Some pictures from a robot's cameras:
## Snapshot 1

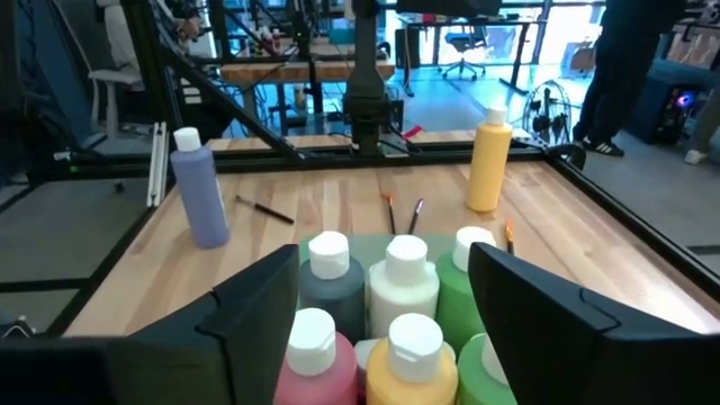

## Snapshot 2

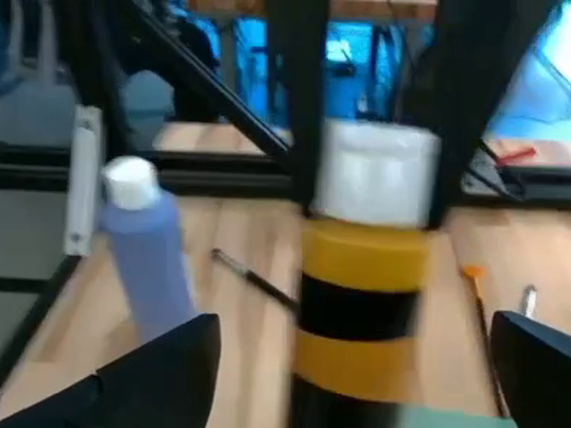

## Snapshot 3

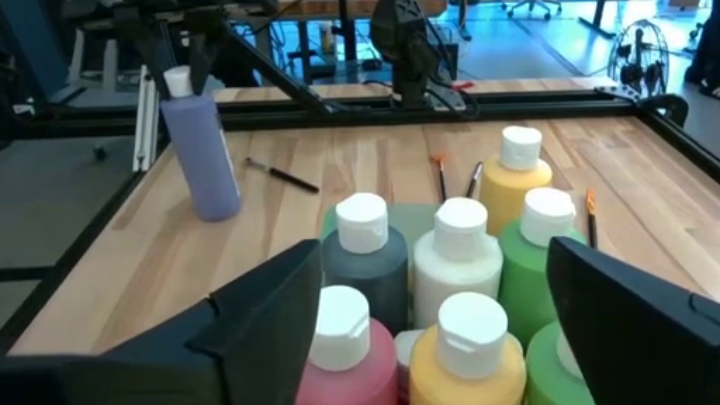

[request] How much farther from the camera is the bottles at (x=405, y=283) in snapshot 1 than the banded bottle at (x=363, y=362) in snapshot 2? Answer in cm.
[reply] 13.5 centimeters
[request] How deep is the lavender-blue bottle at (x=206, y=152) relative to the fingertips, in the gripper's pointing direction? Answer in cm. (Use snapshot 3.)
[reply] 34.4 centimeters
